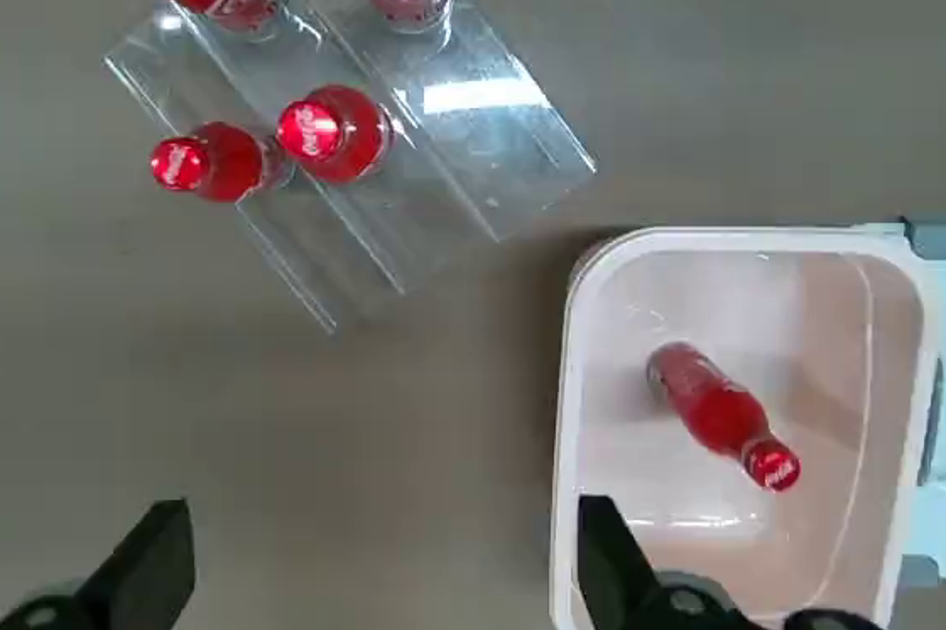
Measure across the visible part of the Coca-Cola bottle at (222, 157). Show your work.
Physical span ≈ 4.7 cm
Edges: (212, 200), (230, 126)
Span in the image = √((230 - 212)² + (200 - 126)²) = 76 px
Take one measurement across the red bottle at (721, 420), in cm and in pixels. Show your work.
Physical span ≈ 4.7 cm
Edges: (703, 443), (746, 391)
Span in the image = √((746 - 703)² + (443 - 391)²) = 67 px
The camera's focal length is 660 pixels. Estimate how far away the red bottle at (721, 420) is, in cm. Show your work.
Distance from the camera = focal length · physical span / span in the image = 660 · 4.7 / 67 = 46.3 cm
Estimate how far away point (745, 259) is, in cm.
54.3
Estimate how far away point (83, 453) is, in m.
0.611
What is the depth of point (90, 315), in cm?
58.3
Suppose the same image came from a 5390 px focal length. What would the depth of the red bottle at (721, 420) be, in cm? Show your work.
Distance from the camera = focal length · physical span / span in the image = 5390 · 4.7 / 67 = 378.1 cm
